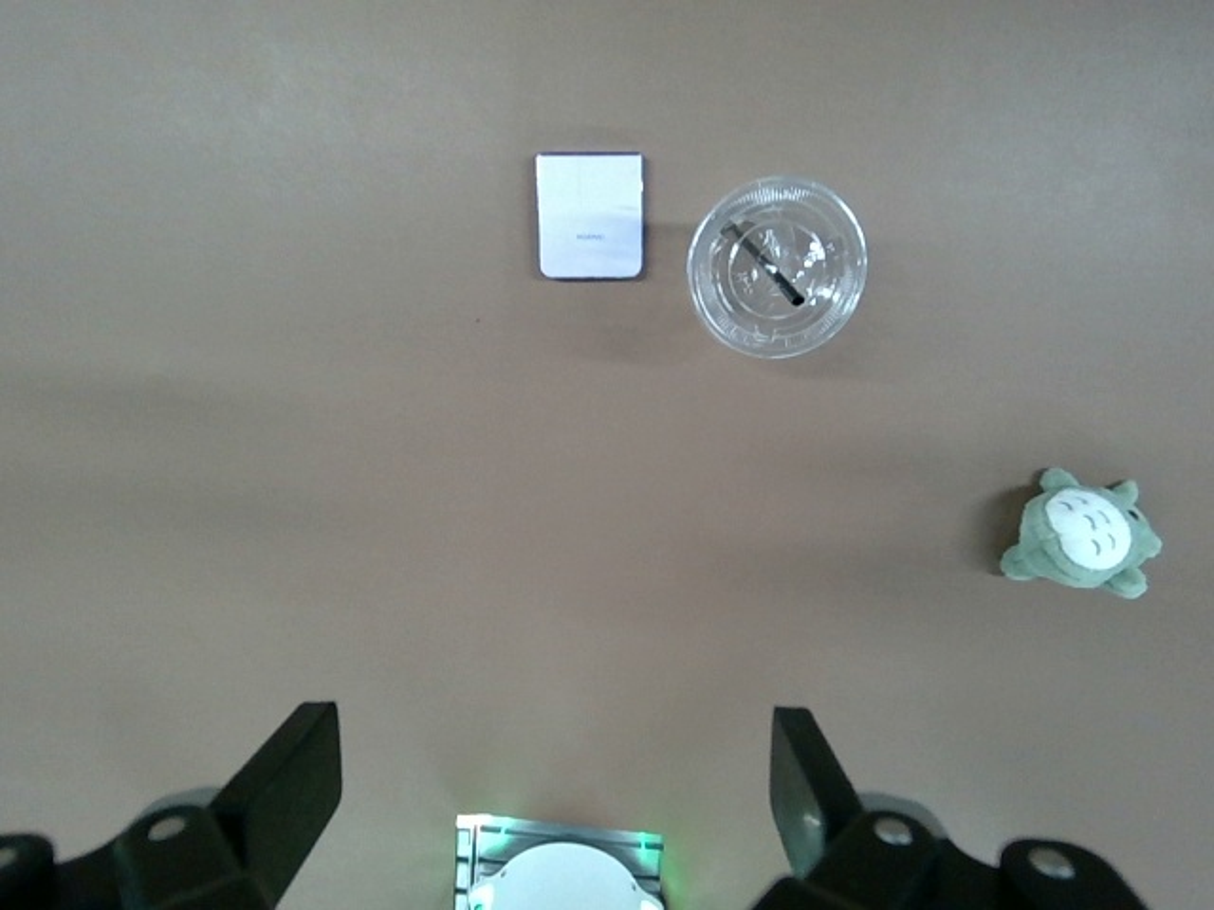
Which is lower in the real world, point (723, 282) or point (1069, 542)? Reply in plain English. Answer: The one that's lower is point (1069, 542).
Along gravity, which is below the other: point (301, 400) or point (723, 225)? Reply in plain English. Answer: Of point (301, 400) and point (723, 225), point (301, 400) is lower.
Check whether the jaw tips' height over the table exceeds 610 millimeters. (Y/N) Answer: N
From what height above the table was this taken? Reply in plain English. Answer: The camera is 564 millimeters above the table.
